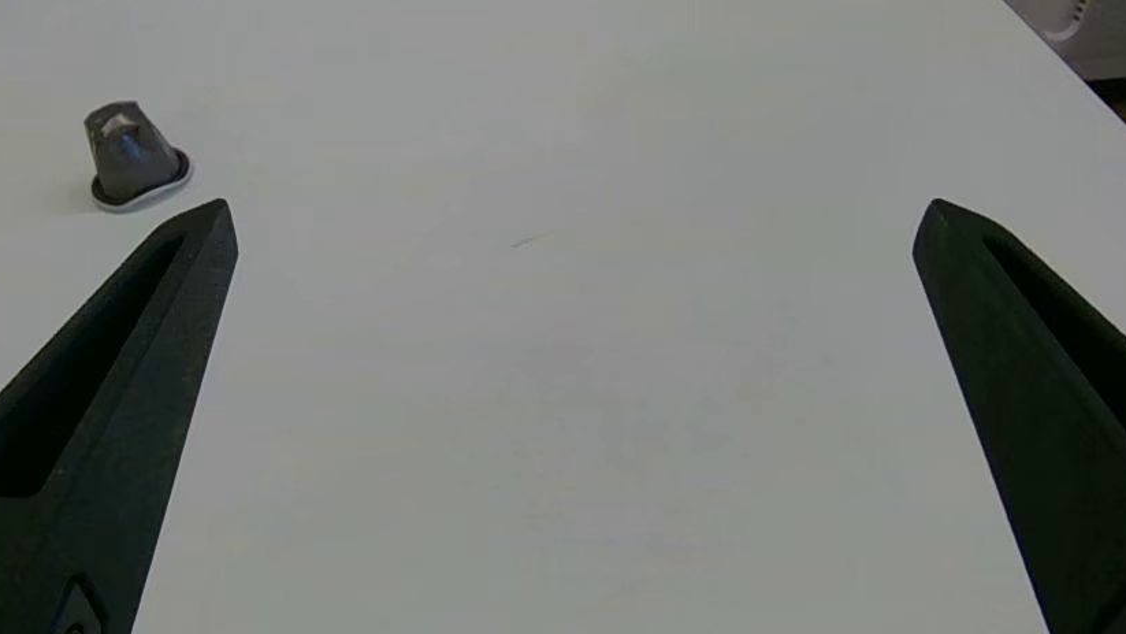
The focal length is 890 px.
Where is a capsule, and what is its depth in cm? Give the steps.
Position in the image: (130, 158)
Opposite edges: (110, 104), (148, 197)
Size in pixels = sqrt((148 - 110)^2 + (197 - 104)^2) = 100 px
Real size: about 3.1 cm
Distance from the camera = focal length * real size / size in pixels = 890 * 3.1 / 100 = 27.6 cm
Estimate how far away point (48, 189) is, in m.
0.303
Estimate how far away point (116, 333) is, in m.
0.099
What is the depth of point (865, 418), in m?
0.204
